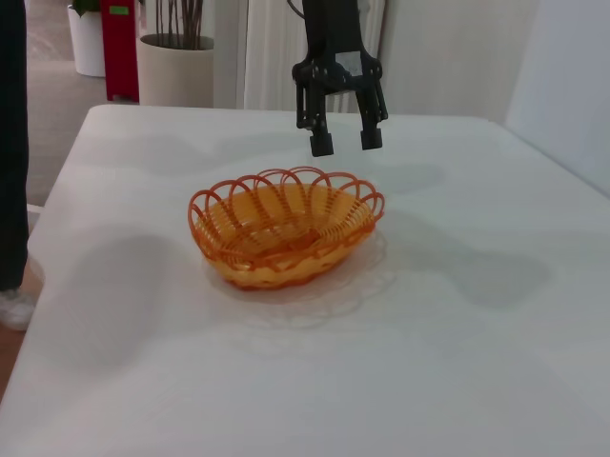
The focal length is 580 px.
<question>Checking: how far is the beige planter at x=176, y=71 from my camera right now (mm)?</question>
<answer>I'd estimate 2476 millimetres.</answer>
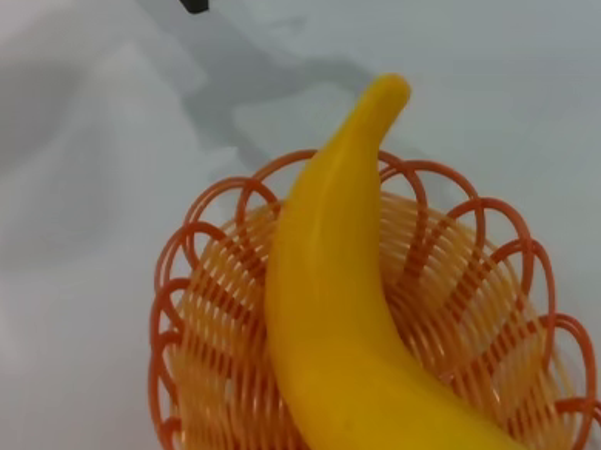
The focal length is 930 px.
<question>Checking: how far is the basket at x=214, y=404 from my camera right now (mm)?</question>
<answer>I'd estimate 293 millimetres.</answer>
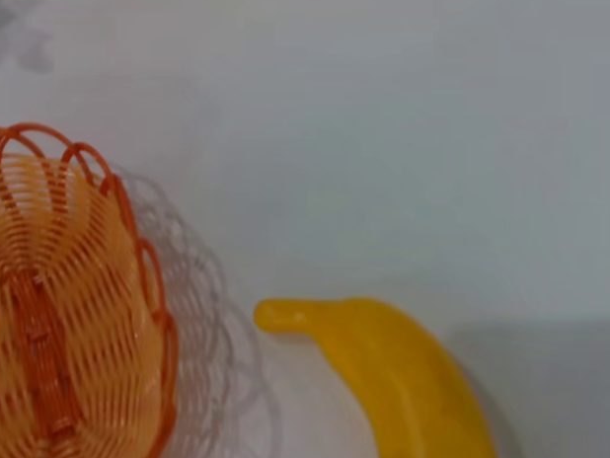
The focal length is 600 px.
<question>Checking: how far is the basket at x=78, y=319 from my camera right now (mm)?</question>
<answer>I'd estimate 255 millimetres.</answer>
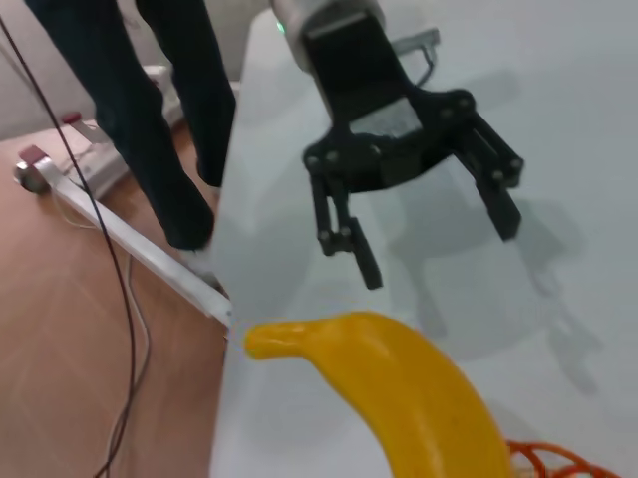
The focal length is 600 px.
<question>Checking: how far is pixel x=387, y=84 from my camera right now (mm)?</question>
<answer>I'd estimate 314 millimetres.</answer>
